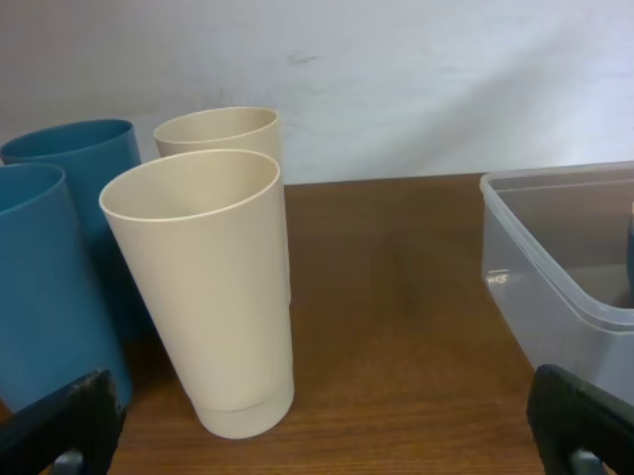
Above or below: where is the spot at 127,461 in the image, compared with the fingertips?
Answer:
below
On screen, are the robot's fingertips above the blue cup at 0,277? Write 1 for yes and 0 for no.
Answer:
0
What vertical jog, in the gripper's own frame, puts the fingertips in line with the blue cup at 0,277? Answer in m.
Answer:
0.04 down
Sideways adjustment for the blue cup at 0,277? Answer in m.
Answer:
0.16 to the left
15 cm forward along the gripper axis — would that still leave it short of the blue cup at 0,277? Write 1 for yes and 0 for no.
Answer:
0
